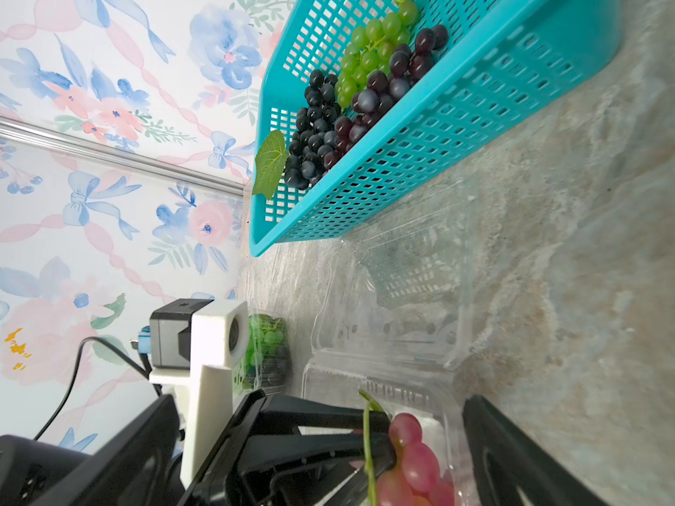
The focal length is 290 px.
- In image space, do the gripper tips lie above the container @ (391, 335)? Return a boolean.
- False.
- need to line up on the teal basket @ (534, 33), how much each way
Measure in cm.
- 9.8 cm to the right, 11.0 cm up.
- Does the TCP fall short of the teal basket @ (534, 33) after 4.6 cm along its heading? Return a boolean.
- True
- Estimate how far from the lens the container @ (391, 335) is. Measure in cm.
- 32.6 cm.
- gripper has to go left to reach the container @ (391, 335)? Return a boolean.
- False
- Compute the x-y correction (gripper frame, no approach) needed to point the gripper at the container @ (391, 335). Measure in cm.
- 6.4 cm to the right, 14.3 cm down.
